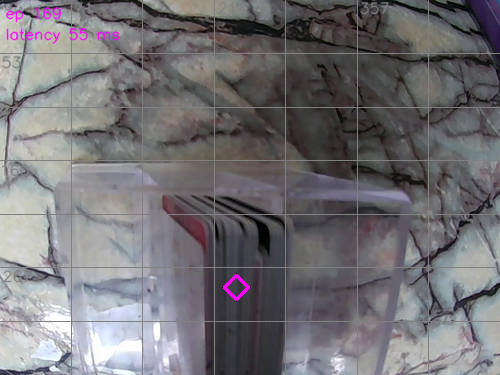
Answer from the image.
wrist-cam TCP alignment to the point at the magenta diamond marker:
right: 0.0 cm and up: 3.0 cm
